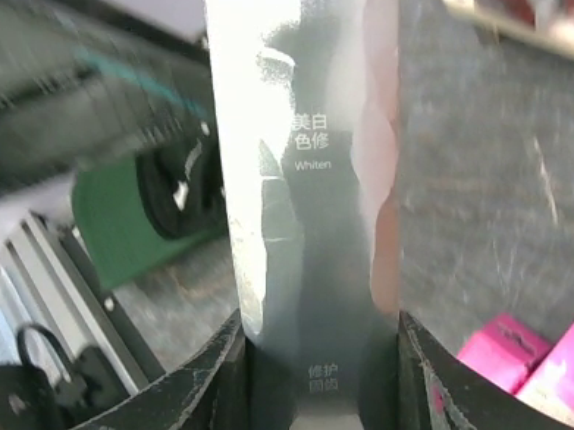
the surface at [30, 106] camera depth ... 163 mm
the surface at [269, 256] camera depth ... 116 mm
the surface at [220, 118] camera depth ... 110 mm
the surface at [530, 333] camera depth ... 342 mm
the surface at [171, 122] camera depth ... 168 mm
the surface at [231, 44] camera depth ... 107 mm
